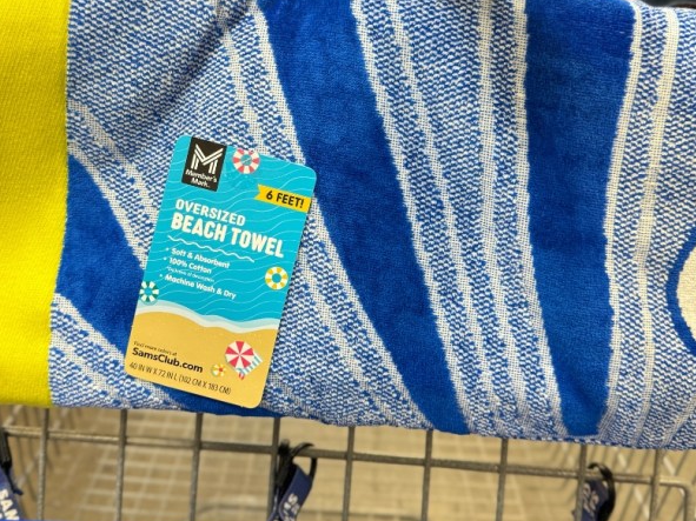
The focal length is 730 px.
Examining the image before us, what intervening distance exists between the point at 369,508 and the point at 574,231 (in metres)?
0.80

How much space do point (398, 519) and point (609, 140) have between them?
83 centimetres

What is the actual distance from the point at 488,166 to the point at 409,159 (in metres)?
0.06

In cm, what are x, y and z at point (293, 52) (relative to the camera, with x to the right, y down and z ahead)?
(-4, -15, 51)

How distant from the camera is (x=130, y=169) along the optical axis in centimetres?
53

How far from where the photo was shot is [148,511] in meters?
1.11

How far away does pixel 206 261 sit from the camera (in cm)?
54

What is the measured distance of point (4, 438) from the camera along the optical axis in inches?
25.0

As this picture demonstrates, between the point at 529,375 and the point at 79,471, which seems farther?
the point at 79,471

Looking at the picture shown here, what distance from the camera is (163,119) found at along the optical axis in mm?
528

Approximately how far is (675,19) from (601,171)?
0.12 m

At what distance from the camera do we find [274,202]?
0.52 m

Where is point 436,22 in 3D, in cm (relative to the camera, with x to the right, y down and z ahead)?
(6, -17, 50)

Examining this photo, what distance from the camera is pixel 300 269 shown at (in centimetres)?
53

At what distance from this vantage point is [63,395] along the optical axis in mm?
556

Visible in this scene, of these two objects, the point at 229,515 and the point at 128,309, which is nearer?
the point at 128,309

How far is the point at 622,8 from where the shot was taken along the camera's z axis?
20.0 inches

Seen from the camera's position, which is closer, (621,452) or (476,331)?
(476,331)

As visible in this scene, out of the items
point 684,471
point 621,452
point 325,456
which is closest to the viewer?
point 325,456

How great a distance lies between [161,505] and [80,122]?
78 centimetres

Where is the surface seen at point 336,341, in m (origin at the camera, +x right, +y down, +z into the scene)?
(-0.01, 0.06, 0.54)

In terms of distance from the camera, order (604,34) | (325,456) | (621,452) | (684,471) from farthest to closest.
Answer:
(684,471) > (621,452) > (325,456) > (604,34)

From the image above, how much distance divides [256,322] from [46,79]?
229 millimetres
